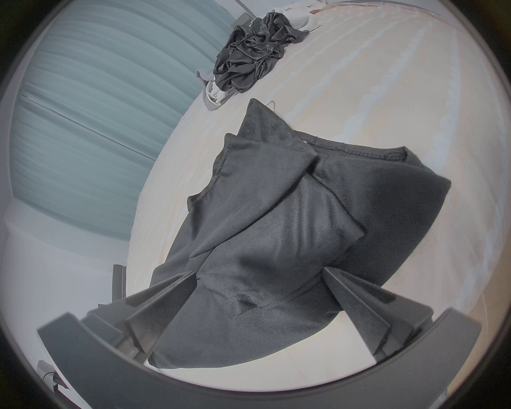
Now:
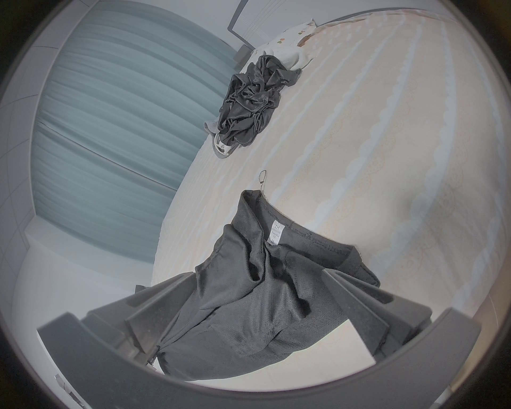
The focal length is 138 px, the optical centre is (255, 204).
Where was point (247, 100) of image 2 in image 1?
[250, 48]
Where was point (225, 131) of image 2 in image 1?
[222, 72]
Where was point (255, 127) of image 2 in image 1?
[256, 72]
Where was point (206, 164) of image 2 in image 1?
[192, 124]
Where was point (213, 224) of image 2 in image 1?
[199, 172]
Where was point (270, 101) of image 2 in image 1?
[274, 52]
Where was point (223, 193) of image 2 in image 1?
[213, 138]
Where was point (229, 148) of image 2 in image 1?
[223, 95]
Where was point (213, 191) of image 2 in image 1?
[200, 141]
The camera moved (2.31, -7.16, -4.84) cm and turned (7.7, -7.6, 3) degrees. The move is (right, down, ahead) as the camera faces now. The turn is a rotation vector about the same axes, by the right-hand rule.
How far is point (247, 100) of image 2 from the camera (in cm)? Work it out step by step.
In image 1: (250, 48)
Lens distortion: too large to triangulate
Estimated depth ≈ 33.5 cm
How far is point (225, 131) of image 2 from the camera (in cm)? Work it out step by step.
In image 1: (222, 72)
Lens distortion: too large to triangulate
Estimated depth ≈ 34.7 cm
